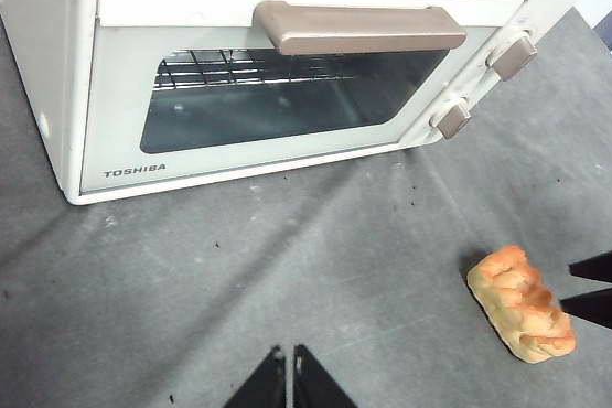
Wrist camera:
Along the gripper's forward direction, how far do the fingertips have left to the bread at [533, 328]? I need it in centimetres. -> 26.0cm.
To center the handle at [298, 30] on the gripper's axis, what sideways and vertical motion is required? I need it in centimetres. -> Right: 0.4cm and up: 8.2cm.
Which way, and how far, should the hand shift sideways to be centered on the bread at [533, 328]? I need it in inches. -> Right: 8.1in.
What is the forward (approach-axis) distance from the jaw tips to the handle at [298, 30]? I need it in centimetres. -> 14.2cm.
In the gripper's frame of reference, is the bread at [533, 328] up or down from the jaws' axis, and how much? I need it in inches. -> Down: 5.8in.
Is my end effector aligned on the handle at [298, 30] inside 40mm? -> No.
